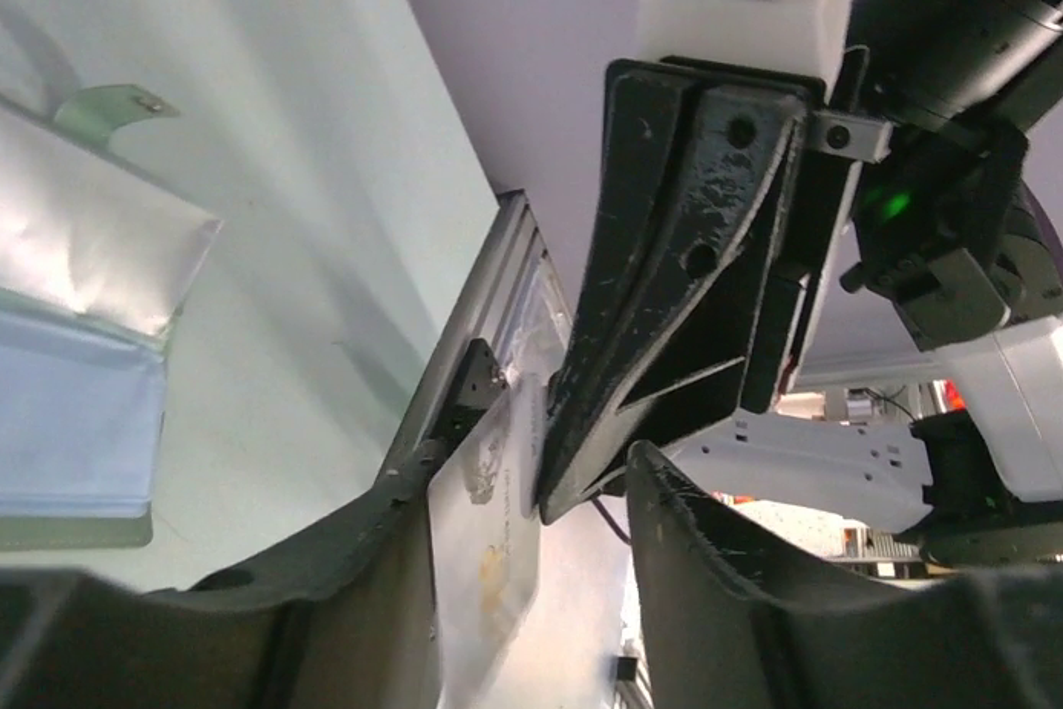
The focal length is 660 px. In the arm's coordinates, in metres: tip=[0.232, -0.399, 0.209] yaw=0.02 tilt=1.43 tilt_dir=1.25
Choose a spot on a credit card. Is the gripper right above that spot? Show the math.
Credit card: pixel (487, 538)
Spot straight below the gripper: (496, 456)
Gap right in the picture ≈ 0.005 m
Gap up in the picture ≈ -0.018 m
Picture right, in the arm's axes = (cos(yaw), sin(yaw)) = (cos(0.02), sin(0.02)) = (1.000, 0.020)
Picture up, in the arm's axes = (-sin(yaw), cos(yaw)) = (-0.020, 1.000)
Move = gap right × picture right + gap up × picture up = 0.005 × (1.000, 0.020) + (-0.018) × (-0.020, 1.000) = (0.005, -0.018) m
Goal = tip + move = (0.232, -0.399) + (0.005, -0.018) = (0.237, -0.417) m
Length of the move = √(0.005² + (-0.018)²) = 0.019 m
Lined up (within 0.02 m)? 0.019 < 0.02, so yes
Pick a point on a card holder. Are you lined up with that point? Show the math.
Card holder: pixel (28, 383)
Spot straight below the gripper: (496, 456)
Gap right in the picture ≈ -0.001 m
Gap up in the picture ≈ 0.043 m
Picture right, in the arm's axes = (cos(yaw), sin(yaw)) = (cos(0.02), sin(0.02)) = (1.000, 0.020)
Picture up, in the arm's axes = (-sin(yaw), cos(yaw)) = (-0.020, 1.000)
Move = gap right × picture right + gap up × picture up = -0.001 × (1.000, 0.020) + 0.043 × (-0.020, 1.000) = (-0.002, 0.043) m
Goal = tip + move = (0.232, -0.399) + (-0.002, 0.043) = (0.230, -0.356) m
Length of the move = √((-0.002)² + 0.043²) = 0.043 m
Lined up (within 0.02 m)? 0.043 ≥ 0.02, so no
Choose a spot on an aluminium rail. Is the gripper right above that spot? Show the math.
Aluminium rail: pixel (480, 314)
Spot straight below the gripper: (496, 456)
Gap right in the picture ≈ 0.323 m, after correcting for the viewing angle (in raw pixels, the point is left of the landing spot)
Gap up in the picture ≈ 0.202 m
Picture right, in the arm's axes = (cos(yaw), sin(yaw)) = (cos(0.02), sin(0.02)) = (1.000, 0.020)
Picture up, in the arm's axes = (-sin(yaw), cos(yaw)) = (-0.020, 1.000)
Move = gap right × picture right + gap up × picture up = 0.323 × (1.000, 0.020) + 0.202 × (-0.020, 1.000) = (0.319, 0.208) m
Goal = tip + move = (0.232, -0.399) + (0.319, 0.208) = (0.551, -0.191) m
Length of the move = √(0.319² + 0.208²) = 0.381 m
Lined up (within 0.02 m)? 0.381 ≥ 0.02, so no
